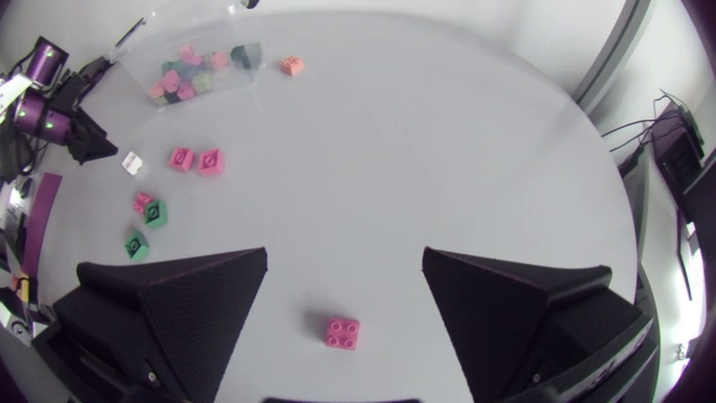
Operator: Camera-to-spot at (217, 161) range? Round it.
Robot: 13 inches
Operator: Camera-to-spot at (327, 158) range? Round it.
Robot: 13 inches
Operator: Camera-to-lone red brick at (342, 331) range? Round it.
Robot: 9 inches
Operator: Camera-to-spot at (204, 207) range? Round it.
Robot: 12 inches
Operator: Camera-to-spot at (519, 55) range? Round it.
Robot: 23 inches
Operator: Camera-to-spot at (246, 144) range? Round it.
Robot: 14 inches
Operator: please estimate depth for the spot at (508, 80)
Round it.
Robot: 17 inches
